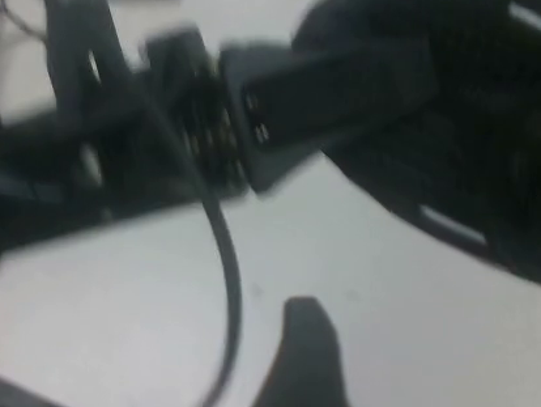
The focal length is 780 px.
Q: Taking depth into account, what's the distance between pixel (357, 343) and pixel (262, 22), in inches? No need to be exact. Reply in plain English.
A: The straight-line distance between pixel (357, 343) and pixel (262, 22) is 10 in.
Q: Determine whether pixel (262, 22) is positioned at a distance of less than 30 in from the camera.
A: yes
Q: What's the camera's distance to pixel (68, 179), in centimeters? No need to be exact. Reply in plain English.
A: Pixel (68, 179) lies at roughly 31 cm from the camera.
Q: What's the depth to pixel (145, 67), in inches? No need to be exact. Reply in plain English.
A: From where the picture was taken, pixel (145, 67) is about 12 in away.
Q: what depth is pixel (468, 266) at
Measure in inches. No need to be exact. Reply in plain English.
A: Looking through the camera, pixel (468, 266) is about 18 in away.
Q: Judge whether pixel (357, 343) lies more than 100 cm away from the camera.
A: no
